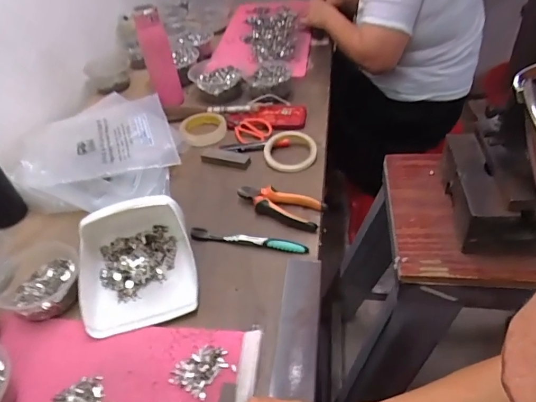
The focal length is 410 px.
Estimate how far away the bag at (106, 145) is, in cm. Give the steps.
Edge pixels: (13, 175), (174, 138)
Physical size across the line of sight ≈ 32.9 cm
Size in the image = √((174 - 13)² + (175 - 138)²) = 165 px
Distance = focal length · physical size / size in the image = 410 · 32.9 / 165 = 81.8 cm
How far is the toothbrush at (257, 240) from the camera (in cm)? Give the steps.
Edge pixels: (190, 232), (308, 249)
Physical size across the line of sight ≈ 18.3 cm
Size in the image = √((308 - 190)² + (249 - 232)²) = 119 px
Distance = focal length · physical size / size in the image = 410 · 18.3 / 119 = 63.1 cm
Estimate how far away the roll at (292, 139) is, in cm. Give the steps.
Edge pixels: (263, 151), (317, 151)
Physical size across the line of sight ≈ 10.3 cm
Size in the image = 317 - 263 = 54 px
Distance = focal length · physical size / size in the image = 410 · 10.3 / 54 = 78.2 cm
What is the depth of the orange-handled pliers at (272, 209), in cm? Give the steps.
Edge pixels: (242, 186), (322, 211)
Physical size across the line of sight ≈ 13.7 cm
Size in the image = √((322 - 242)² + (211 - 186)²) = 84 px
Distance = focal length · physical size / size in the image = 410 · 13.7 / 84 = 66.9 cm
